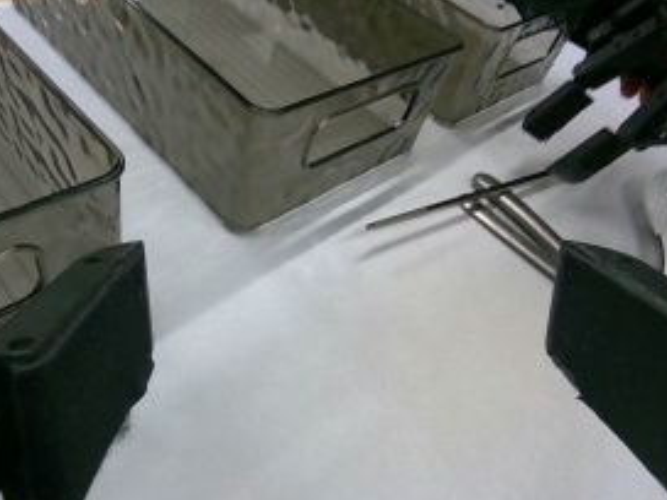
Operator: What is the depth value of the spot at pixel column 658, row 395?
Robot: 7.7 centimetres.
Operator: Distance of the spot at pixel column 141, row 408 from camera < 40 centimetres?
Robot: Yes.
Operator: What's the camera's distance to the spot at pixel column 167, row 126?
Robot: 26.5 centimetres.
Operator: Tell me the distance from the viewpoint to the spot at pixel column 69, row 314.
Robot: 7.0 centimetres.
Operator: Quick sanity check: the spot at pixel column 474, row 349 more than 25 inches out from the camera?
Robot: No.
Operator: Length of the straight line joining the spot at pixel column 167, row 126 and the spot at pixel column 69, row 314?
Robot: 21.4 centimetres.
